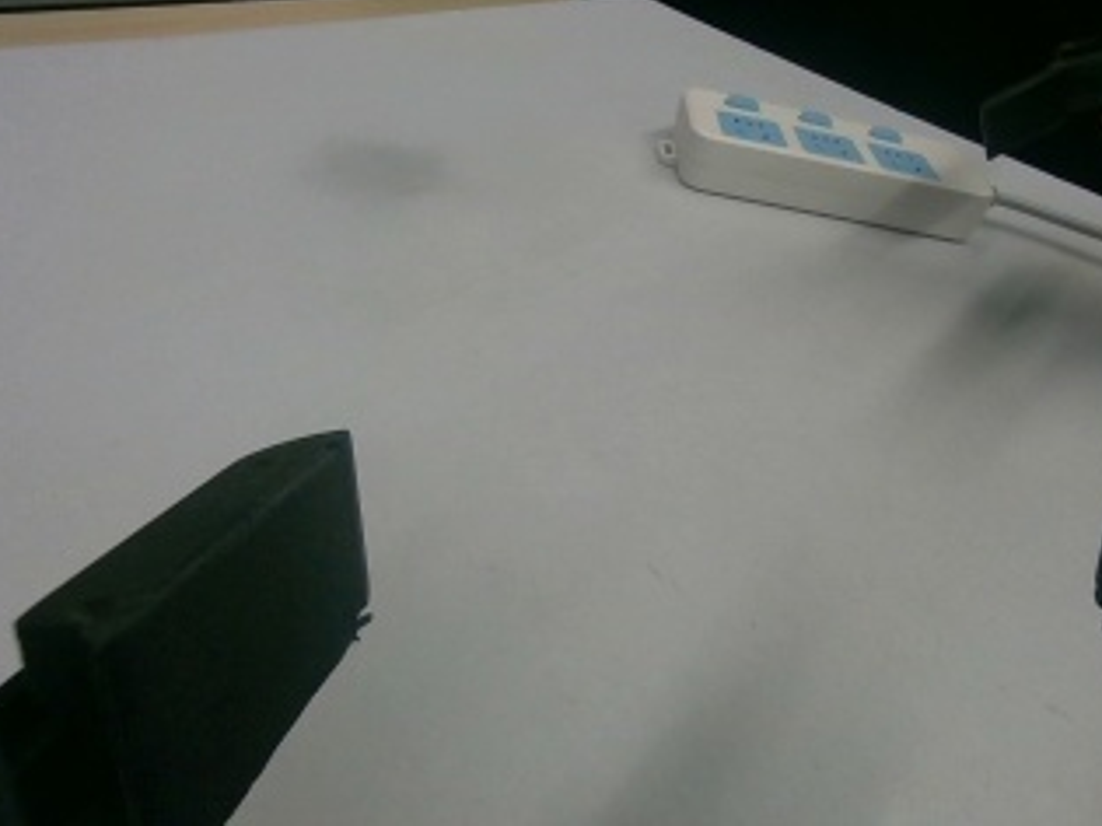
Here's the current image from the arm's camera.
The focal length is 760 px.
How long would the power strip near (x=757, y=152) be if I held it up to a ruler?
It comes to about 16.7 cm.

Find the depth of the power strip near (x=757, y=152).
The power strip near (x=757, y=152) sits about 36.6 cm away.

